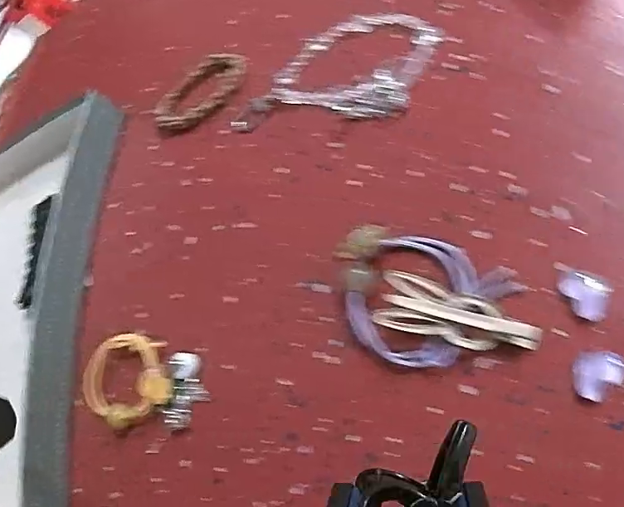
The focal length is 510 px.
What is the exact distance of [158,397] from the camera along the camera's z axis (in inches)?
9.00

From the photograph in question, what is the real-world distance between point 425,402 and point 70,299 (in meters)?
0.219

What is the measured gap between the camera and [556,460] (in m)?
0.147

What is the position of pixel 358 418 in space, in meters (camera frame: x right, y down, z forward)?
(0.017, 0.063, 0.186)

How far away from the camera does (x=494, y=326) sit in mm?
166

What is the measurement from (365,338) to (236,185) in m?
0.113

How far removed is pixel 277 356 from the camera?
213 millimetres

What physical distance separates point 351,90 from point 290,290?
10.4 centimetres

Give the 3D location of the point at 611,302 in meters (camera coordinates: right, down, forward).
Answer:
(0.105, 0.013, 0.157)

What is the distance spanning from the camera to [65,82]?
42.6 centimetres

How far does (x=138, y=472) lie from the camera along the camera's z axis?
23.0 centimetres

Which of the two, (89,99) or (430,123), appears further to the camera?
(89,99)

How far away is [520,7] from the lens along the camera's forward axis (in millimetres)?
223

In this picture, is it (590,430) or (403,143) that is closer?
(590,430)

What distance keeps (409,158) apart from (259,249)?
0.079 m

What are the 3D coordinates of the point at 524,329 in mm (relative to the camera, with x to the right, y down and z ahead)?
(72, 24, 162)

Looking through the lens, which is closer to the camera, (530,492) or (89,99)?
(530,492)

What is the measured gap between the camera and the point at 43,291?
270 millimetres

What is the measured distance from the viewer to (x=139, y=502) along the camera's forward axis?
22.5 cm

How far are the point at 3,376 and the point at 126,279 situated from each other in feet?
0.468

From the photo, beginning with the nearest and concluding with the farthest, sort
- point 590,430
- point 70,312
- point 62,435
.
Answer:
point 590,430
point 62,435
point 70,312

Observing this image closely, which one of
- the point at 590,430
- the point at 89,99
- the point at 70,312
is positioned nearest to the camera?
the point at 590,430

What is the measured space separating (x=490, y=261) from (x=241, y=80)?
18.6 cm
